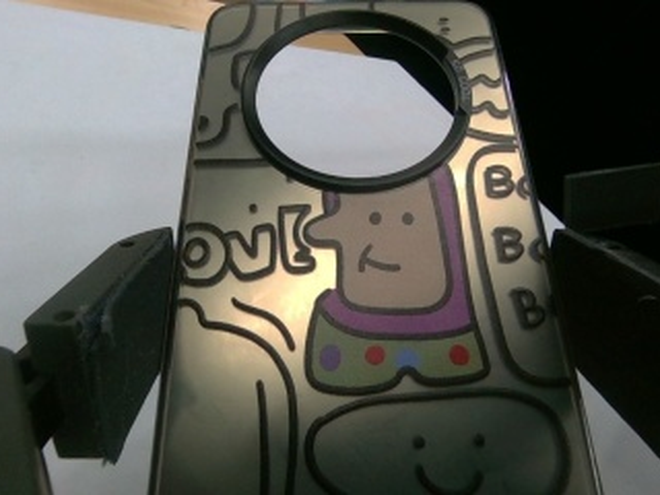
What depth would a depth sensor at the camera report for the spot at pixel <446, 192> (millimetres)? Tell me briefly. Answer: Somewhere near 89 millimeters.
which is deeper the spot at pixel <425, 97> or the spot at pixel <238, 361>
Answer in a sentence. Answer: The spot at pixel <425, 97> is the farther one.
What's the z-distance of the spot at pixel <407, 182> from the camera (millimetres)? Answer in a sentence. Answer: Its depth is about 90 millimeters.
